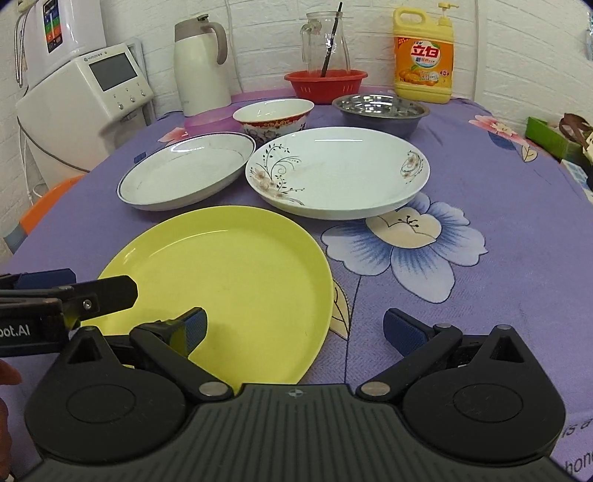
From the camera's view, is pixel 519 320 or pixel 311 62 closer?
pixel 519 320

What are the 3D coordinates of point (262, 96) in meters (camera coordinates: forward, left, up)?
(0.645, 0.093, 0.380)

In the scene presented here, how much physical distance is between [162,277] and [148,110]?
0.78 meters

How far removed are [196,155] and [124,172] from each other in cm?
15.4

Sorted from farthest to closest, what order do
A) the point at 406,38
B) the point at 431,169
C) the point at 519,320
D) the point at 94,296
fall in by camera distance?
the point at 406,38 → the point at 431,169 → the point at 519,320 → the point at 94,296

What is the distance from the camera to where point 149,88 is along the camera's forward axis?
2.112 ft

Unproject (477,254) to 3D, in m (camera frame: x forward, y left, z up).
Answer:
(0.188, -0.143, -0.009)

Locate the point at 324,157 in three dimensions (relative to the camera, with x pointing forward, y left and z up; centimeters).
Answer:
(31.0, -3.1, 9.8)

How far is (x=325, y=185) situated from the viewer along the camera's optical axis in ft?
0.89

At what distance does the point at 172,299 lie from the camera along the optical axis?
18.3 centimetres

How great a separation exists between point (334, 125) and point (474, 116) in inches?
13.28

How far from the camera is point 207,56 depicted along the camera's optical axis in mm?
517

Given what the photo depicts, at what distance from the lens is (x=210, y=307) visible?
17.7 centimetres

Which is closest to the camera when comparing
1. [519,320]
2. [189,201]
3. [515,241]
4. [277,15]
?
[519,320]

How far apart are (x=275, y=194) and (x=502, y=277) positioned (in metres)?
0.21

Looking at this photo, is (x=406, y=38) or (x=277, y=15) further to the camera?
(x=277, y=15)

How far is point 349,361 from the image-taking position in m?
0.14

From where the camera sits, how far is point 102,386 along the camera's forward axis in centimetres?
4.7

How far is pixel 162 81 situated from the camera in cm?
65.9

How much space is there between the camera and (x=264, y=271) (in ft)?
0.63

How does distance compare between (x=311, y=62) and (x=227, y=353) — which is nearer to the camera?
(x=227, y=353)

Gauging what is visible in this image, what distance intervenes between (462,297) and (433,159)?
213 mm

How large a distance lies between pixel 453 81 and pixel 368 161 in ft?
1.89
